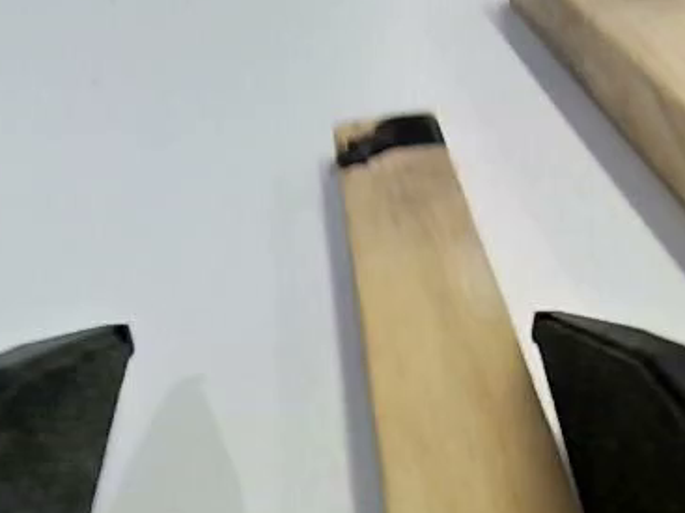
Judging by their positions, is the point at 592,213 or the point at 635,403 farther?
the point at 592,213

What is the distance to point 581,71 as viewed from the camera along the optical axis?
0.183 metres

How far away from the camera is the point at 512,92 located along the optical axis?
0.626ft

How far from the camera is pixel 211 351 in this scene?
0.123 metres

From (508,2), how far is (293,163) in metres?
0.122

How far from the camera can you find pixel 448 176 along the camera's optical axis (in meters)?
0.135

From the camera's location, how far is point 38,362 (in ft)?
0.223

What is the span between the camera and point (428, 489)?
0.085 metres

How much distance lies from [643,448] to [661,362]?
1.0 cm

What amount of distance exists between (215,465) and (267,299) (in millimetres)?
43

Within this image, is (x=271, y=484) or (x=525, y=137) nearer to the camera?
(x=271, y=484)

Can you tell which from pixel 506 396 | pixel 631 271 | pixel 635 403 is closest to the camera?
pixel 635 403

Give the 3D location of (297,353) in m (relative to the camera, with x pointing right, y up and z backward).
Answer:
(-0.010, -0.022, -0.123)

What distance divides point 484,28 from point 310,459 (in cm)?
17.5

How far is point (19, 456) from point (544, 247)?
12.1 centimetres

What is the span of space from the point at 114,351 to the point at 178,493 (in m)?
0.034

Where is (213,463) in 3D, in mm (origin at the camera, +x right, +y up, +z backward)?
(-25, -41, -105)

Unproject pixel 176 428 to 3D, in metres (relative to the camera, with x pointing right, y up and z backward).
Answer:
(-0.034, -0.035, -0.110)

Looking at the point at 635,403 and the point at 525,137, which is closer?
the point at 635,403

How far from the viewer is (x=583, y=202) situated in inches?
6.06

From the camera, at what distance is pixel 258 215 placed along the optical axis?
0.154 metres

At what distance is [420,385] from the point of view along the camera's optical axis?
98mm

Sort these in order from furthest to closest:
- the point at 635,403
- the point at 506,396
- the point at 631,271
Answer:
the point at 631,271 > the point at 506,396 > the point at 635,403
